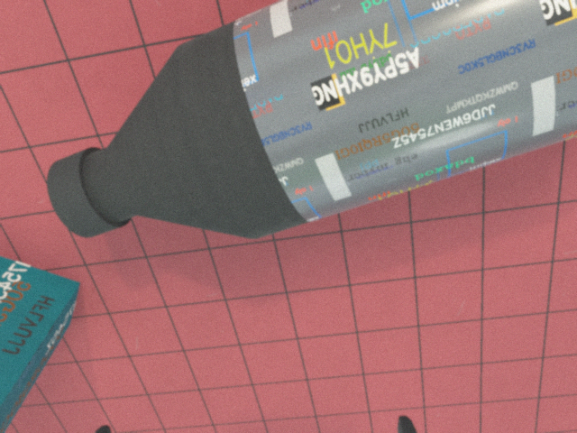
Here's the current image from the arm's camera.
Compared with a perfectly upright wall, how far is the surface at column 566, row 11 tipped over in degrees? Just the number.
70
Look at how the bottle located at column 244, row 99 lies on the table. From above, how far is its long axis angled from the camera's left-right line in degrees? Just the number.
22
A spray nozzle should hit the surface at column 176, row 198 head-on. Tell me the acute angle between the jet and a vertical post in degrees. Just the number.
29
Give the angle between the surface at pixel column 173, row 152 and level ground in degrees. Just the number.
36
